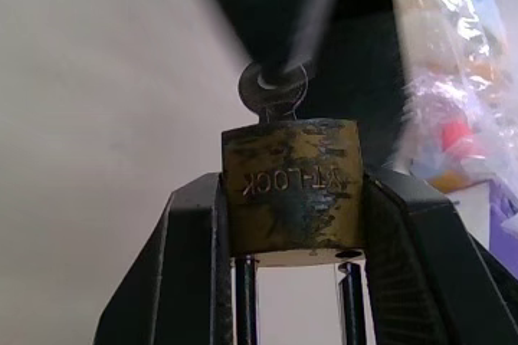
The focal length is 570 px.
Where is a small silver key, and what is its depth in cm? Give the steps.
Pixel: (275, 92)
Endpoints: (239, 92), (305, 94)
Size in the image = sqrt((305 - 239)^2 + (94 - 92)^2) = 66 px
Actual size: about 1.2 cm
Depth = focal length * actual size / size in the image = 570 * 1.2 / 66 = 10.4 cm
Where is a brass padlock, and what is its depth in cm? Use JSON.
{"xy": [289, 189], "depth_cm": 9.0}
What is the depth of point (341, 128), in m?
0.093
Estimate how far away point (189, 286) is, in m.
0.068
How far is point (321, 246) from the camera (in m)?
0.089
